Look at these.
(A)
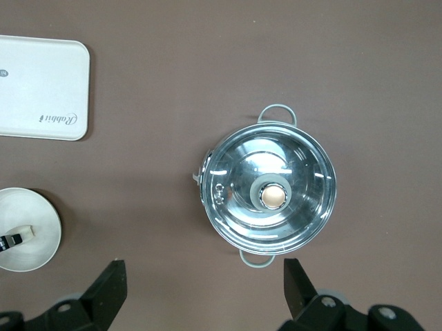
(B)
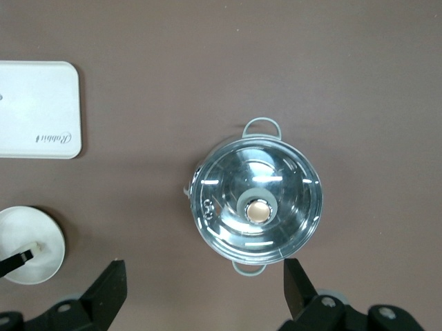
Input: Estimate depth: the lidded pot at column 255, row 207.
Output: The camera is separated from the lidded pot at column 255, row 207 by 0.441 m.
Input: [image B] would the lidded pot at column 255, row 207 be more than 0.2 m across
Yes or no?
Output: Yes
